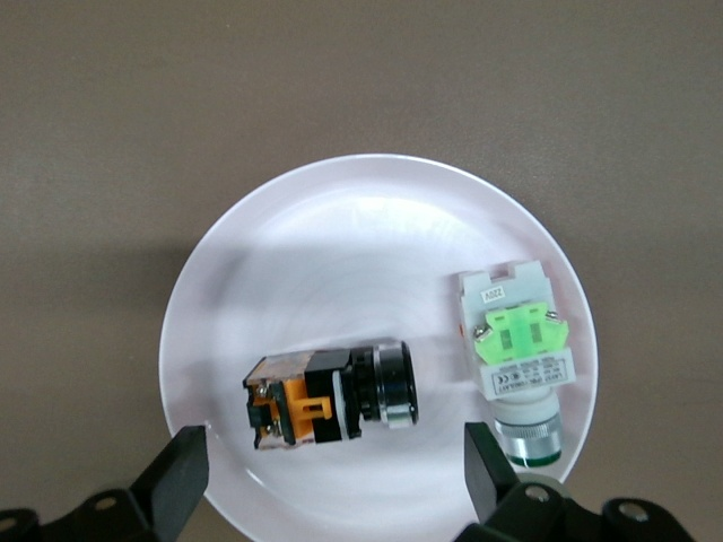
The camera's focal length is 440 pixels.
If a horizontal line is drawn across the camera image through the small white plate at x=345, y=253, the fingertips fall below it.
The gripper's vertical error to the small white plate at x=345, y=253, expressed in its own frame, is 0.06 metres up.
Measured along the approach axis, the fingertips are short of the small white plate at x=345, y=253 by 0.04 metres.
